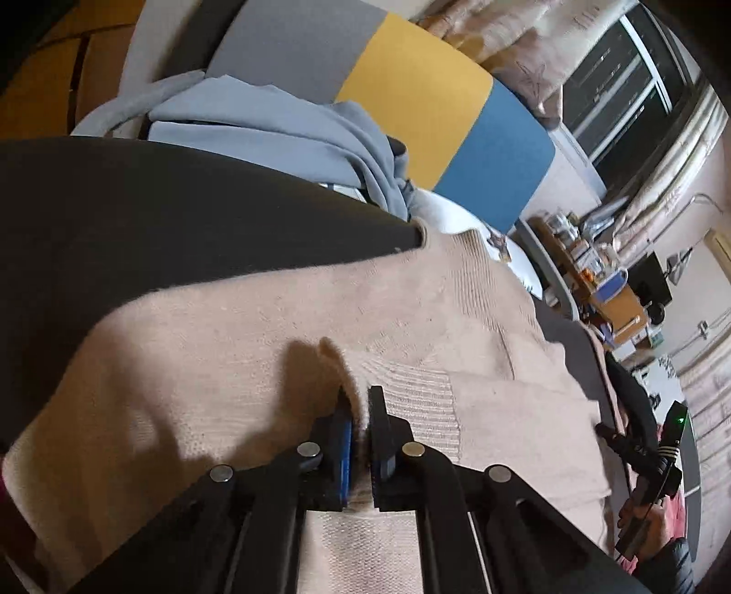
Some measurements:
**The beige knit sweater seen at x=283, y=320 is how far from the camera? Answer in centimetres. No need to be exact.**
16 centimetres

**Please tell me the depth of the spot at x=284, y=118 as seen from the camera. Answer in centimetres. No need to be exact.**
44 centimetres

**The pale blue garment seen at x=283, y=137 to the beige knit sweater seen at x=283, y=320, how far? Answer in centimetres. No need to be exact.**
43 centimetres

**what is distance of the pale blue garment seen at x=283, y=137 to the camera
Answer in centimetres. No need to be exact.**
43 centimetres

